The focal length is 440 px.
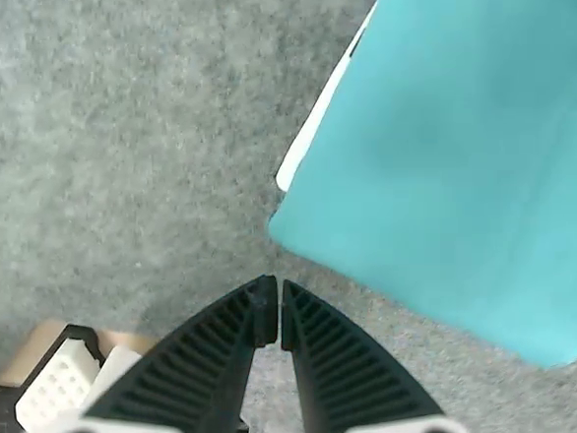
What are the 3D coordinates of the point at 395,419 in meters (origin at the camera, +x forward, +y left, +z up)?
(0.080, -0.019, -0.037)

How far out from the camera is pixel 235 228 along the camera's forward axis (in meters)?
0.233

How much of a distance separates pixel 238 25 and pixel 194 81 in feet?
0.105

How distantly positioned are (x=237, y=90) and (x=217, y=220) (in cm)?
6.7

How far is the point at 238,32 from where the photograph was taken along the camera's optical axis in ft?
0.653

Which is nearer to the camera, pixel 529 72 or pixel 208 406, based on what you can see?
pixel 208 406

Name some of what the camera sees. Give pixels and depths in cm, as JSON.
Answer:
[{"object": "folded teal shirt", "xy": [456, 149], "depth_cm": 15.6}]

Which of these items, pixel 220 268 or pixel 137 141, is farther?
pixel 220 268

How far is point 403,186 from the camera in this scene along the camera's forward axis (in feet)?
0.525

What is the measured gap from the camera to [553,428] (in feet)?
0.924

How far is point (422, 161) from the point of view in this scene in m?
0.158

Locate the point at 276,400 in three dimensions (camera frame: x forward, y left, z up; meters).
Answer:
(0.272, 0.007, -0.112)

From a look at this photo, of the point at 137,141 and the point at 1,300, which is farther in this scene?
the point at 1,300

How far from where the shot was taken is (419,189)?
0.527 feet

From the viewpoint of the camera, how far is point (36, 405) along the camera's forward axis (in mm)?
256

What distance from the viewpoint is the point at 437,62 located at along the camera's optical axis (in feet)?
0.480

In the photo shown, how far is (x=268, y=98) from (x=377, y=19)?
0.076m

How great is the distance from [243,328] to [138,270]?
5.78 inches
